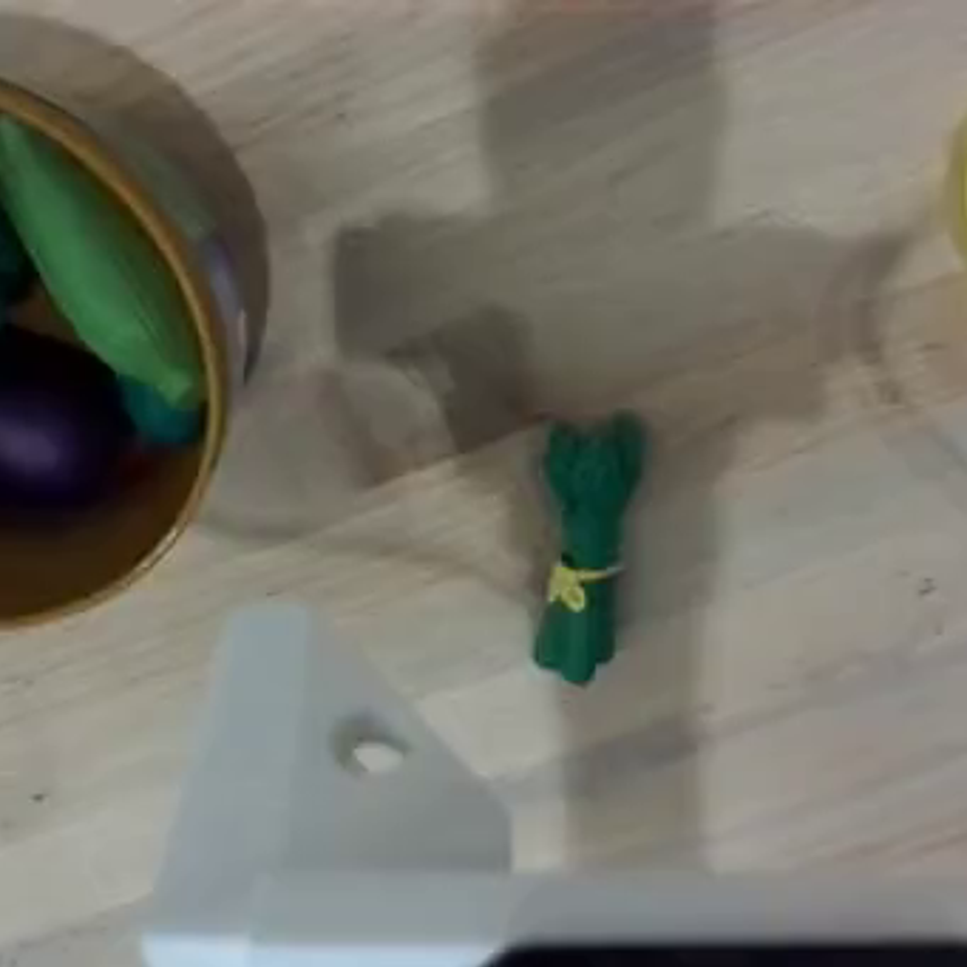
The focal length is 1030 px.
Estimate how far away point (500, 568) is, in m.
0.379
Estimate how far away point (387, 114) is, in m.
0.330
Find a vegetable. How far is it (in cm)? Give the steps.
Position in the image: (579, 548)
Edge pixels: (559, 676), (600, 421)
Size in pixels = sqrt((600 - 559)^2 + (676 - 421)^2) = 258 px
Real size: about 9.4 cm
Distance from the camera = focal length * real size / size in pixels = 1030 * 9.4 / 258 = 37.5 cm
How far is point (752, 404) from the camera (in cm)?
36.6
